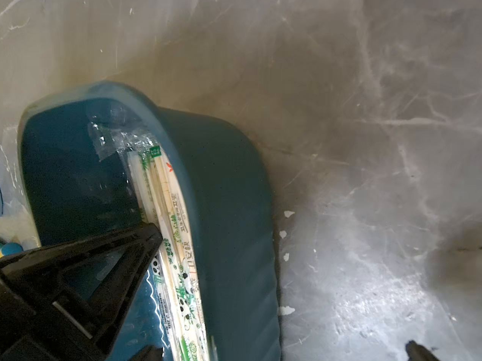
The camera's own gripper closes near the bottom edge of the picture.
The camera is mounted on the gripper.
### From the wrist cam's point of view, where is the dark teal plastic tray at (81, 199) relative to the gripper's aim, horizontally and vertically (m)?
0.14 m left and 0.01 m up.

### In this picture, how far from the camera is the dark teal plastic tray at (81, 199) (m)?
About 0.18 m.

